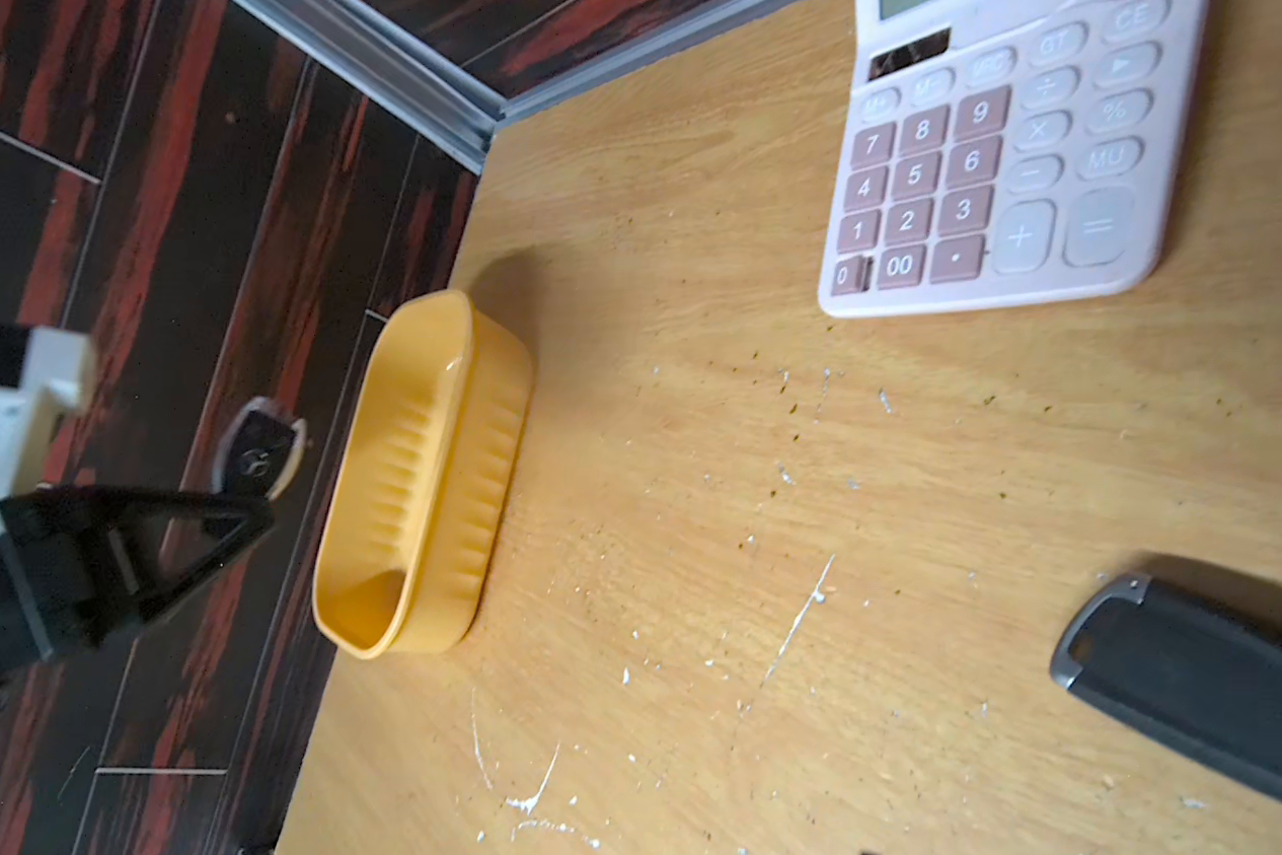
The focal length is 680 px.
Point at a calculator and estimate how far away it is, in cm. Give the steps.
Position in the image: (1027, 23)
Edge pixels: (850, 96), (1181, 133)
Apparent size = sqrt((1181 - 850)^2 + (133 - 96)^2) = 333 px
Actual size ≈ 12.5 cm
Depth = focal length * actual size / apparent size = 680 * 12.5 / 333 = 25.5 cm
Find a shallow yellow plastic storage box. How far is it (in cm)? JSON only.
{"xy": [385, 492], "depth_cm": 56.5}
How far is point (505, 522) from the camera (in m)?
0.474
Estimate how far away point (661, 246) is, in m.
0.415
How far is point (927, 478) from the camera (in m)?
0.262
